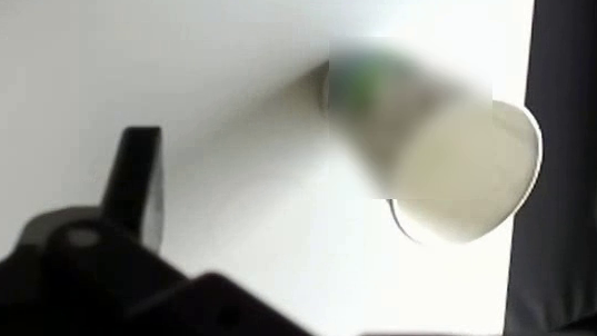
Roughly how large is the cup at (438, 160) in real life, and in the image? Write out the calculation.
True span ≈ 12.1 cm
Edges: (325, 112), (526, 198)
Apparent span = √((526 − 325)² + (198 − 112)²) = 219 px
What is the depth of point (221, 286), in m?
0.097
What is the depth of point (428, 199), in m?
0.422
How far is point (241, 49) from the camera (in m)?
0.472
